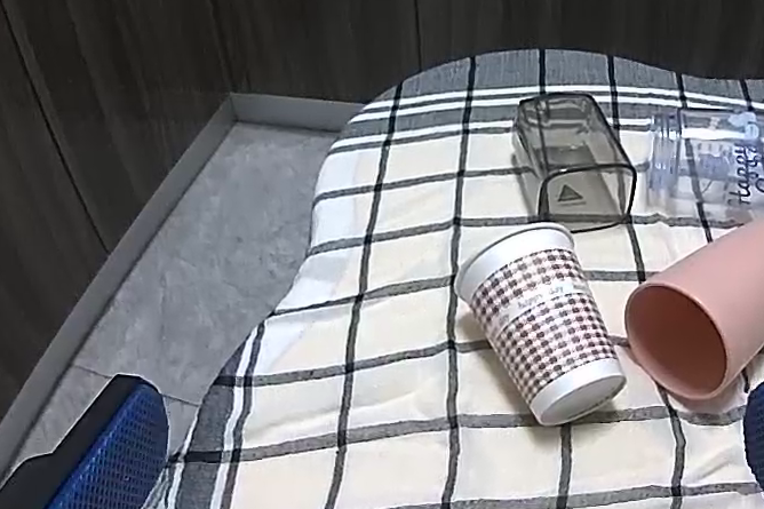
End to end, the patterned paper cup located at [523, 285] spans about 0.101m.
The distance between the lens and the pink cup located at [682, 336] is 0.379m.
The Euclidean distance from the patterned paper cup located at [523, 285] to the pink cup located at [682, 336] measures 0.103m.
